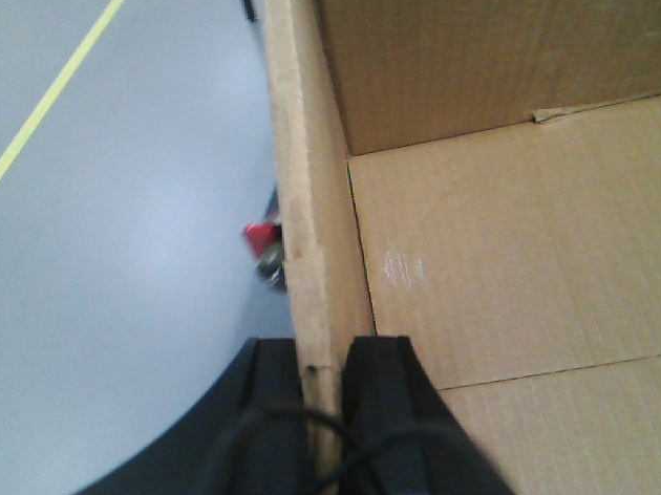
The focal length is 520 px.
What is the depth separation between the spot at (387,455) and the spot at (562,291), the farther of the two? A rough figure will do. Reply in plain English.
Something like 21 centimetres.
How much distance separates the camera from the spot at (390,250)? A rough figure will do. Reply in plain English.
Its depth is about 32 centimetres.
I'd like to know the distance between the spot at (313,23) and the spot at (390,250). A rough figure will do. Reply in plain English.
Just about 14 centimetres.
